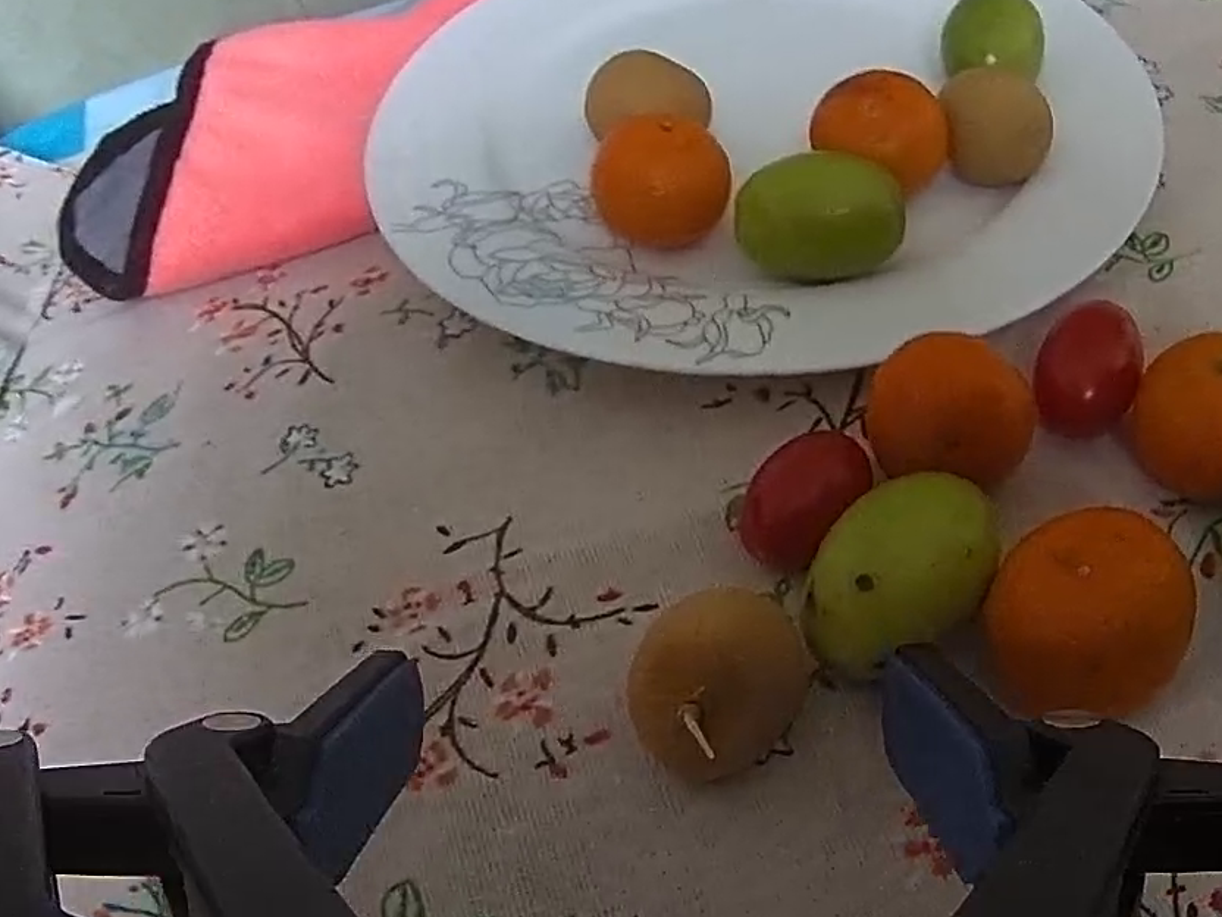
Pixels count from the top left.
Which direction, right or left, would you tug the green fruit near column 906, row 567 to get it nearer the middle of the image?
left

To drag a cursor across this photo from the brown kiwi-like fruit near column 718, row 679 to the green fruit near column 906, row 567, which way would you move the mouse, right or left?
right

